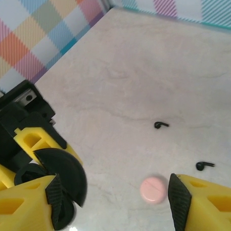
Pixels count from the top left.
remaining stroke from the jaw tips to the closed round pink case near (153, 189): 198 millimetres
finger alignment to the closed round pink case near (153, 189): right: 77 millimetres, then down: 221 millimetres
